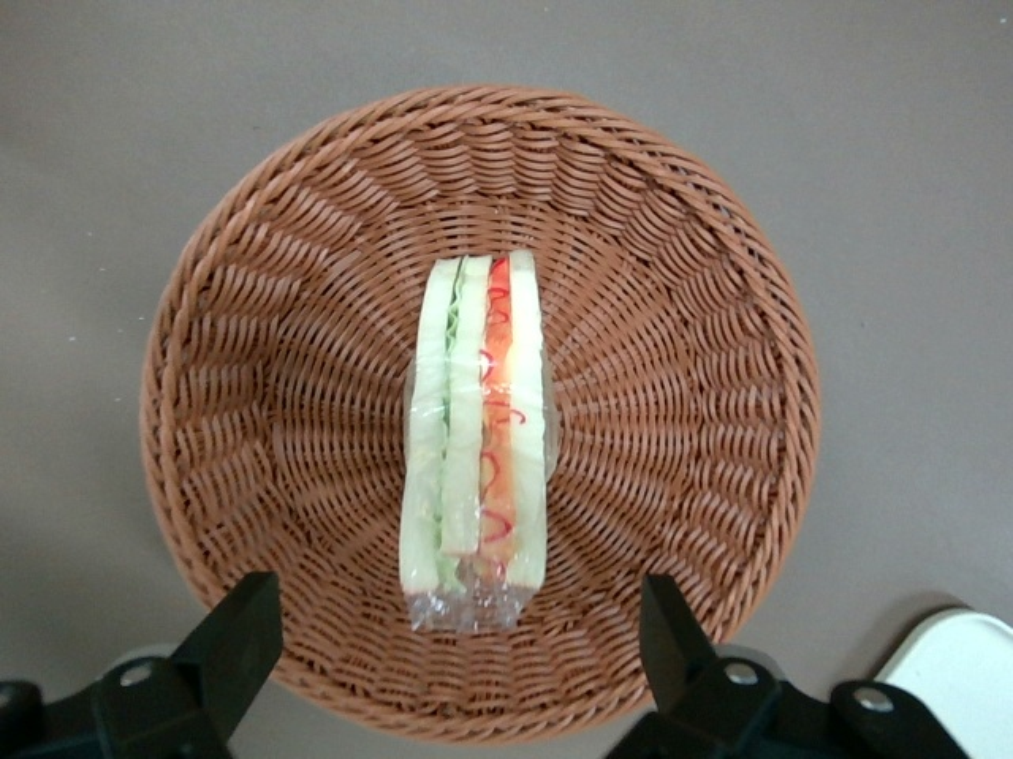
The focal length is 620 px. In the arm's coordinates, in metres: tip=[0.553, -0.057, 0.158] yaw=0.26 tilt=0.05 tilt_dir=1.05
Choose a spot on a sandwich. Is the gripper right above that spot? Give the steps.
Sandwich: pixel (477, 459)
Where the gripper would land: (468, 537)
Error right in the image ≈ 0.004 m
Error up in the image ≈ 0.022 m
Image right, in the arm's axes = (cos(yaw), sin(yaw)) = (cos(0.26), sin(0.26)) = (0.966, 0.257)
Image up, in the arm's axes = (-sin(yaw), cos(yaw)) = (-0.257, 0.966)
Move = error right × image right + error up × image up = 0.004 × (0.966, 0.257) + 0.022 × (-0.257, 0.966) = (-0.002, 0.022) m
Target = tip + move = (0.553, -0.057) + (-0.002, 0.022) = (0.551, -0.035) m
Length of the move = √((-0.002)² + 0.022²) = 0.022 m
Lined up (within 0.02 m)? 0.022 ≥ 0.02, so no
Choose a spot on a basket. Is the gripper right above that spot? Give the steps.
Basket: pixel (239, 317)
Where the gripper would land: (468, 537)
Error right in the image ≈ -0.103 m
Error up in the image ≈ 0.071 m
Image right, in the arm's axes = (cos(yaw), sin(yaw)) = (cos(0.26), sin(0.26)) = (0.966, 0.257)
Image up, in the arm's axes = (-sin(yaw), cos(yaw)) = (-0.257, 0.966)
Move = error right × image right + error up × image up = -0.103 × (0.966, 0.257) + 0.071 × (-0.257, 0.966) = (-0.118, 0.042) m
Target = tip + move = (0.553, -0.057) + (-0.118, 0.042) = (0.435, -0.015) m
Length of the move = √((-0.118)² + 0.042²) = 0.125 m
Lined up (within 0.02 m)? 0.125 ≥ 0.02, so no
